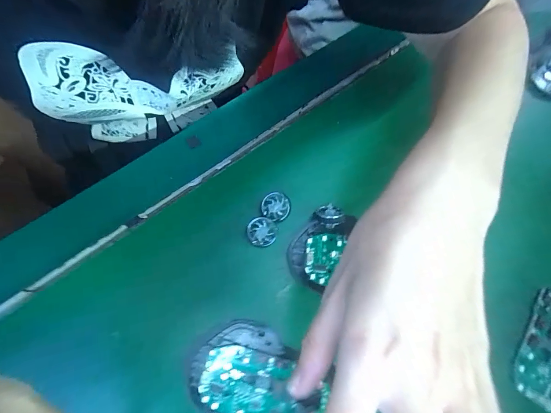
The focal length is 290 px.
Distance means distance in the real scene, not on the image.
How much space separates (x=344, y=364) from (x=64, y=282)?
0.817 ft

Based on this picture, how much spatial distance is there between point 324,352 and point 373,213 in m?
0.072

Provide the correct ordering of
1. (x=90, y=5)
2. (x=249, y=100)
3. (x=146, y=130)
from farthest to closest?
(x=146, y=130), (x=249, y=100), (x=90, y=5)

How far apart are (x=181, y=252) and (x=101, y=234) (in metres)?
0.076

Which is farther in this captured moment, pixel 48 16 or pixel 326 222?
pixel 326 222

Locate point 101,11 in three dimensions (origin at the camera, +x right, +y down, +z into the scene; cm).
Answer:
(-10.1, -11.3, 16.9)

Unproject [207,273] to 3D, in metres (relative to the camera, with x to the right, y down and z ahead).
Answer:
(-0.063, 0.063, 0.271)

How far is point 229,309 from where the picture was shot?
26.1 cm

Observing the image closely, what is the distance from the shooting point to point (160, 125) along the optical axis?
33.8cm

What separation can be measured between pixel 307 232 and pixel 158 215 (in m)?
0.139

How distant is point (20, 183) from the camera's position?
63.5cm

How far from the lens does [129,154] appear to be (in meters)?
0.363

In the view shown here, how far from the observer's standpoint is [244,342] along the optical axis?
231mm

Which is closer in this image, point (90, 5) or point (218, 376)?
point (90, 5)

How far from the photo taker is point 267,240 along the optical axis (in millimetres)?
254

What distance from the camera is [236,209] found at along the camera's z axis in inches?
10.97

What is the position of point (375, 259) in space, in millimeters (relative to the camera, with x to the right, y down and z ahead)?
(43, 23, 126)

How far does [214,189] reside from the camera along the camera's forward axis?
281 millimetres

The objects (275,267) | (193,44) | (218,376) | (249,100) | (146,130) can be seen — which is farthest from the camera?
(146,130)

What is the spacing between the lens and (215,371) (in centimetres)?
22.1

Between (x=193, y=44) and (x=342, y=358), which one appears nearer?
(x=342, y=358)

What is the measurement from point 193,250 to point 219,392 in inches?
4.66

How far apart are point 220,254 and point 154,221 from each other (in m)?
0.069
